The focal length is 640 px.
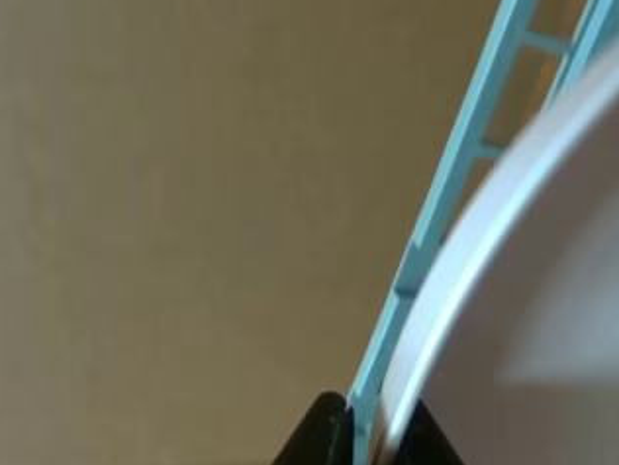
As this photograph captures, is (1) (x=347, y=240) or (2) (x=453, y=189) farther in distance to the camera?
(1) (x=347, y=240)

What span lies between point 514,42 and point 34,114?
0.747 ft

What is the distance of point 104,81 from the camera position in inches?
12.56

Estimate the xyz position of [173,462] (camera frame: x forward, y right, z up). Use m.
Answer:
(0.445, -0.090, -0.153)

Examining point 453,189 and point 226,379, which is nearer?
point 453,189

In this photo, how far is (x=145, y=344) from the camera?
396 mm

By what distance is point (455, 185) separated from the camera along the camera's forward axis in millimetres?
288

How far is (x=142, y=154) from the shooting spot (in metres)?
0.341

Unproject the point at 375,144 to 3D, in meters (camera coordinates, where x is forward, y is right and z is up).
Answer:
(0.376, 0.040, 0.053)

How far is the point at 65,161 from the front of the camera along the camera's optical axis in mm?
333

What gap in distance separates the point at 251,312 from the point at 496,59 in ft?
0.732

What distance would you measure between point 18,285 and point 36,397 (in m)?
0.076

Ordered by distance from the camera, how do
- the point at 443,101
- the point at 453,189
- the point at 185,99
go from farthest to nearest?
the point at 443,101 → the point at 185,99 → the point at 453,189

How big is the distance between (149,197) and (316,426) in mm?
288

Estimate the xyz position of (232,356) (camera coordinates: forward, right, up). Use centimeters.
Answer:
(41.9, -4.8, -7.8)

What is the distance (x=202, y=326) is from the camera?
40.2 centimetres

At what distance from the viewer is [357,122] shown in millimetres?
367

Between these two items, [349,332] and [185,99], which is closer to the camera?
[185,99]

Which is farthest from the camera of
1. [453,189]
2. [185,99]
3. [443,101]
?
[443,101]

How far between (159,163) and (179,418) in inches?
6.99

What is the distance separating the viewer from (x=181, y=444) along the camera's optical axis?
44.0 cm

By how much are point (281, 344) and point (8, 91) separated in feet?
0.719

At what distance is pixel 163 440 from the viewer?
17.09 inches
